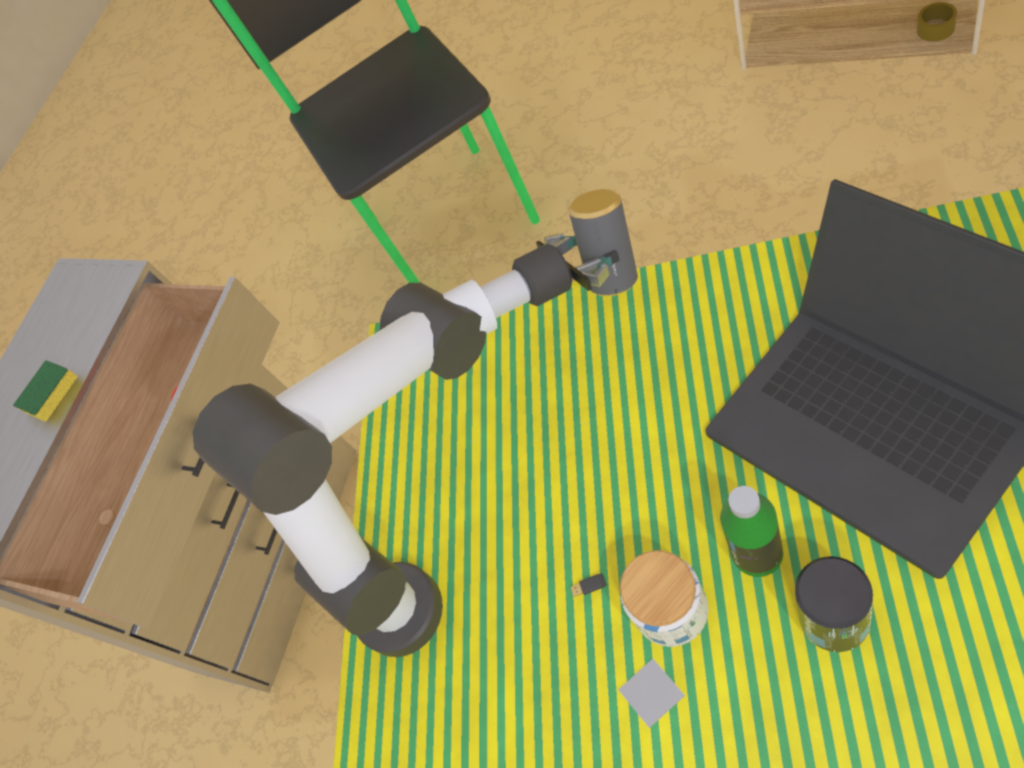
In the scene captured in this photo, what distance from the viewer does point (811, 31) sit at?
245.5 centimetres

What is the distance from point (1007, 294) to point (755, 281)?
34.0 centimetres

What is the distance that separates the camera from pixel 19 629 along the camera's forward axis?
91.73 inches

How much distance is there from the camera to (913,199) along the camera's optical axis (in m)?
2.10

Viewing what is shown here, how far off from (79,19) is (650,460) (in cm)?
375.0

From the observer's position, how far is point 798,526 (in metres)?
1.02

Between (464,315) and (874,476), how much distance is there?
512mm

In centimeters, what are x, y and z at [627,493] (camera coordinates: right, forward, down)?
(14.8, 111.2, 14.0)

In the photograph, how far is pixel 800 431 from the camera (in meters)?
1.07

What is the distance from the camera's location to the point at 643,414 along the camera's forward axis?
1160 millimetres

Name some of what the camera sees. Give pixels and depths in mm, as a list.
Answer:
- bottle [752,532]: 905 mm
- USB stick [589,585]: 1059 mm

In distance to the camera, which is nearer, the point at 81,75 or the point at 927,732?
the point at 927,732

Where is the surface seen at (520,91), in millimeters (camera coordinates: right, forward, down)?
(27, 2741, -921)

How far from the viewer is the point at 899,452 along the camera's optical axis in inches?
40.00

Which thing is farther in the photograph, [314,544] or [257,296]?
[257,296]

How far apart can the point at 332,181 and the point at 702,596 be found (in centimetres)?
149.6

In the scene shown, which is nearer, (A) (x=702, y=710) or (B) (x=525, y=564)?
(A) (x=702, y=710)

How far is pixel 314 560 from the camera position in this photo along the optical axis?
0.91m
